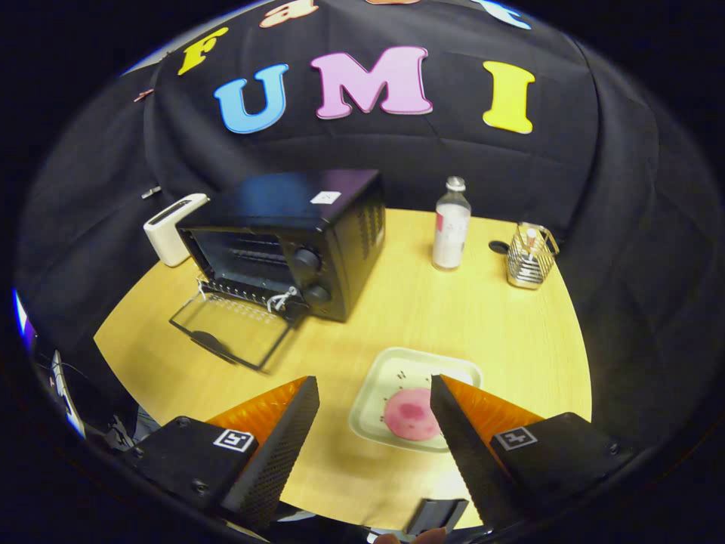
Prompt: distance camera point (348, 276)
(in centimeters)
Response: approx. 35.5 centimeters

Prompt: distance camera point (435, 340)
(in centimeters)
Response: approx. 35.0 centimeters

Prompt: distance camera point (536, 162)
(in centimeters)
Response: approx. 56.8 centimeters

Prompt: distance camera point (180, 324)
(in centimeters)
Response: approx. 43.2 centimeters

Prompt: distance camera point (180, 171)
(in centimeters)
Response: approx. 81.3 centimeters

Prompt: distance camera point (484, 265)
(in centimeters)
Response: approx. 46.9 centimeters

